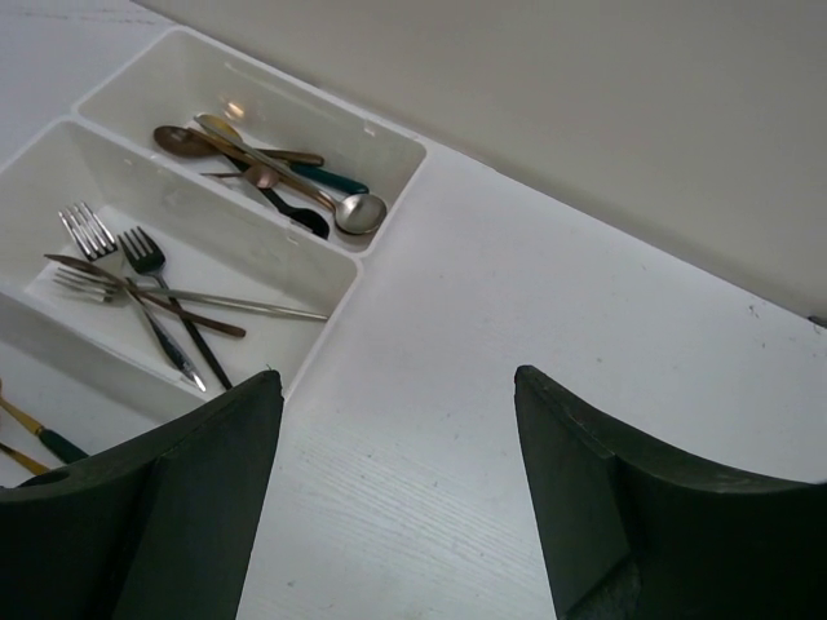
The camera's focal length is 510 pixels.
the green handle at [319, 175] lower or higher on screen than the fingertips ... Higher.
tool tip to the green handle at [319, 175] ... 40.6 cm.
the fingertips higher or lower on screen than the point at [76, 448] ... Higher.
